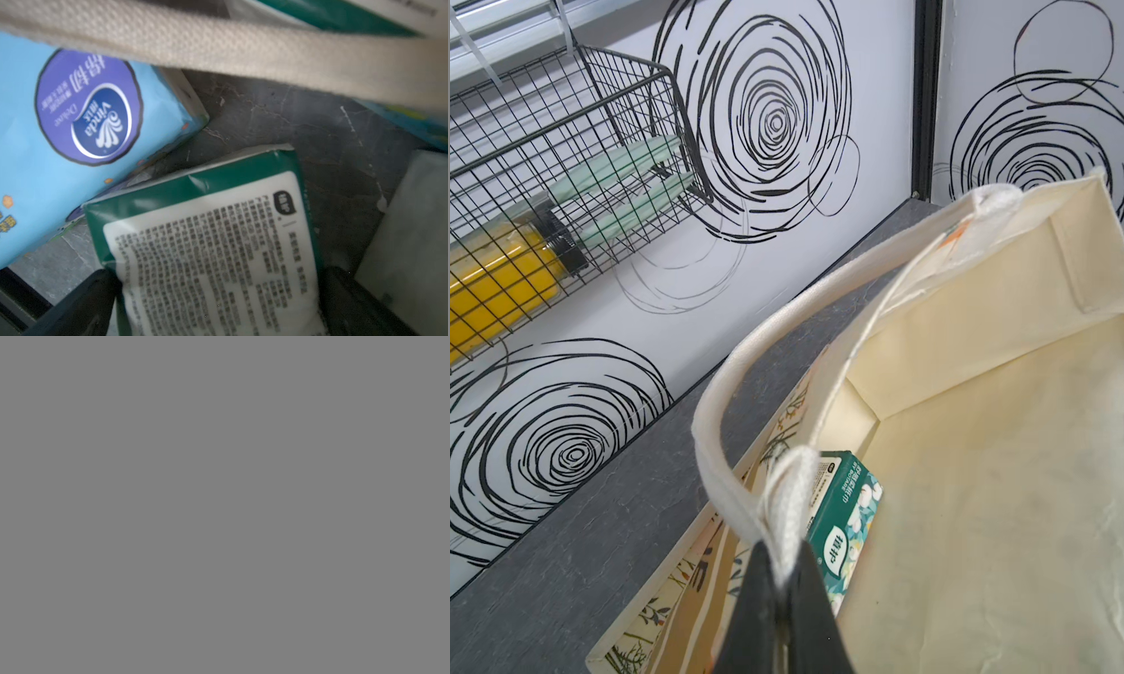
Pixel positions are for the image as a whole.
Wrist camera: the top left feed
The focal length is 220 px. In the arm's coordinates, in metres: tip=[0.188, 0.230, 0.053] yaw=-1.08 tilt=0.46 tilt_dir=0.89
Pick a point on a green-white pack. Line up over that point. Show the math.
Green-white pack: at (216, 246)
Going straight down, the gripper lands at: (219, 279)
Offset right in the image ≈ 0.000 m
Offset up in the image ≈ 0.016 m
Image right, in the arm's axes = (cos(yaw), sin(yaw)) = (cos(-1.08), sin(-1.08)) = (0.471, -0.882)
Image up, in the arm's axes = (-sin(yaw), cos(yaw)) = (0.882, 0.471)
Move = offset right × image right + offset up × image up = 0.000 × (0.471, -0.882) + 0.016 × (0.882, 0.471) = (0.014, 0.008) m
Target = tip + move = (0.188, 0.230) + (0.014, 0.008) = (0.202, 0.238) m
Distance to move = √(0.014² + 0.008²) = 0.016 m
Already lined up (within 0.02 m)? 0.016 < 0.02, so yes
